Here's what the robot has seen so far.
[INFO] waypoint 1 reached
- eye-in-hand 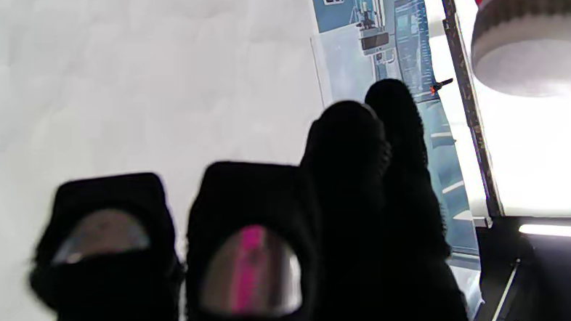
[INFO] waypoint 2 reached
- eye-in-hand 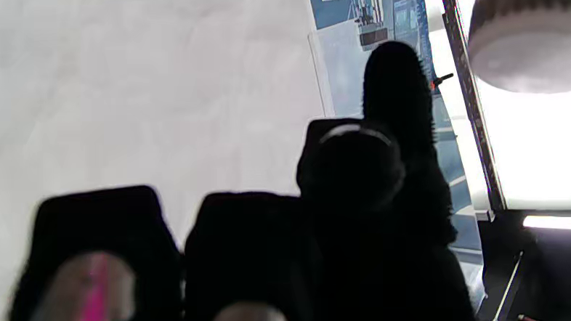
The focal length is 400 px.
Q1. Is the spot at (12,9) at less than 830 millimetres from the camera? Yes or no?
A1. Yes

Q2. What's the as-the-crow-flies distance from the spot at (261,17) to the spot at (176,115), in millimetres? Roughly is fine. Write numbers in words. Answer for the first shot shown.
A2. Two hundred fifty-eight millimetres

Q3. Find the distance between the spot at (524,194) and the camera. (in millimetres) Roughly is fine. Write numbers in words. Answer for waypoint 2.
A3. Two thousand eight hundred fifty-one millimetres

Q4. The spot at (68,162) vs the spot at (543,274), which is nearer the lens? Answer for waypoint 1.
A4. The spot at (68,162)

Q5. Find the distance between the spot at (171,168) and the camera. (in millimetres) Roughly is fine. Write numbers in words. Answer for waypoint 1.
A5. Six hundred eight millimetres

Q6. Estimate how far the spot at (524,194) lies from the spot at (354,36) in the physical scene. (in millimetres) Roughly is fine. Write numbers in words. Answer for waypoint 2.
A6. Two thousand five hundred forty-two millimetres

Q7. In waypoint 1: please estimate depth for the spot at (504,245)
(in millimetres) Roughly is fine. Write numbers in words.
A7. Two thousand nine hundred sixty-six millimetres

